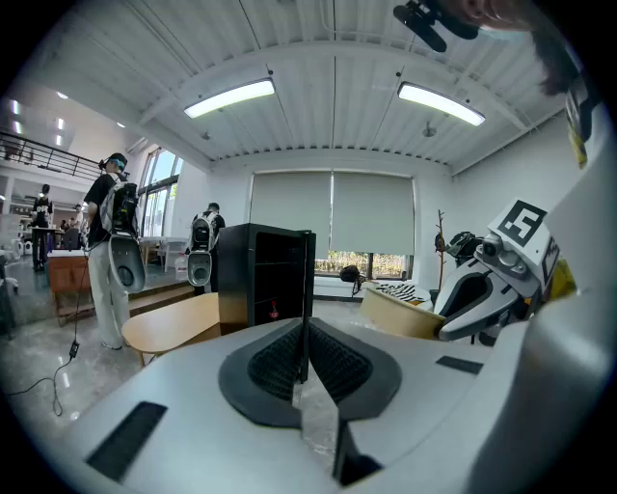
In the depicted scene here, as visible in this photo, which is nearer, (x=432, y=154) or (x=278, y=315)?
(x=278, y=315)

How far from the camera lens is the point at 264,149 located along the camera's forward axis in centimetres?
238.3

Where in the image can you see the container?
[400,312]

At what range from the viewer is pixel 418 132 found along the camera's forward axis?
1.53 metres

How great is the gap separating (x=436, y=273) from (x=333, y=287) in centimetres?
198.8

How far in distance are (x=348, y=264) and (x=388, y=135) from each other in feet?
7.47

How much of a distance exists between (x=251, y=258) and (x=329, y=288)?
214.6cm

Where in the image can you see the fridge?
(265, 275)

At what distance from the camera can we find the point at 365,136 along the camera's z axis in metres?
1.90

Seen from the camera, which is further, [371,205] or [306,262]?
[371,205]

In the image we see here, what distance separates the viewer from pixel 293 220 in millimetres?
2587

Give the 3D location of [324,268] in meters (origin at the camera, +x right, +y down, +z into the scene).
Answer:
(0.295, 0.395, 2.622)

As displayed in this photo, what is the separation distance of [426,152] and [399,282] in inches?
95.89

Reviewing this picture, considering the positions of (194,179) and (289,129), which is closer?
(289,129)

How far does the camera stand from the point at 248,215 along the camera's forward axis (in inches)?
103.03

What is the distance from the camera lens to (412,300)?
5.409 ft

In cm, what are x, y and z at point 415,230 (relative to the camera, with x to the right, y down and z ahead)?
(203.8, -32.5, 240.9)

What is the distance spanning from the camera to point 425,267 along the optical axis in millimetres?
2252

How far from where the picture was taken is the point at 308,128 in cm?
185.7
